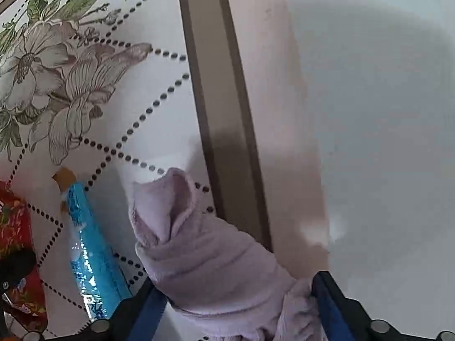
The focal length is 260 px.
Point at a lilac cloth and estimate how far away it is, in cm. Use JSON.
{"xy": [218, 275], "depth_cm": 10.3}
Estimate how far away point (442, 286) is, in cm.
12.0
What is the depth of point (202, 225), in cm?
10.6
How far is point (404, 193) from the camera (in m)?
0.109
